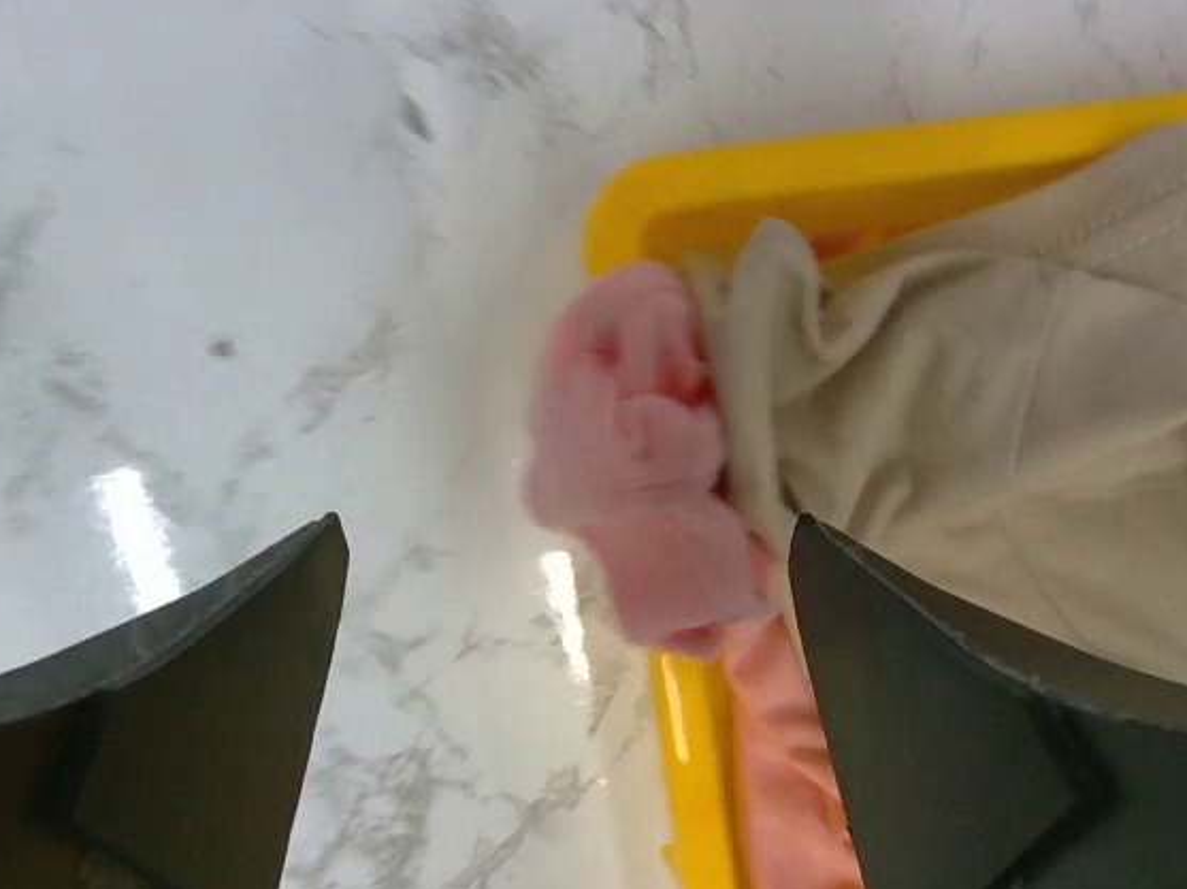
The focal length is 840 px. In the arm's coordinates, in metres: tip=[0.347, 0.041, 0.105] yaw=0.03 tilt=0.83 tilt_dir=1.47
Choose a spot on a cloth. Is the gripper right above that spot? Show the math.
Cloth: at (1017, 403)
Going straight down, the gripper lands at: (551, 524)
Offset right in the picture ≈ 0.092 m
Offset up in the picture ≈ 0.024 m
Picture right, in the arm's axes = (cos(yaw), sin(yaw)) = (cos(0.03), sin(0.03)) = (1.000, 0.030)
Picture up, in the arm's axes = (-sin(yaw), cos(yaw)) = (-0.030, 1.000)
Move = offset right · picture right + offset up · picture up = 0.092 · (1.000, 0.030) + 0.024 · (-0.030, 1.000) = (0.091, 0.027) m
New position = tip + move = (0.347, 0.041) + (0.091, 0.027) = (0.438, 0.068) m
Length of the move = √(0.091² + 0.027²) = 0.095 m
Lined up (within 0.02 m)? 0.095 ≥ 0.02, so no
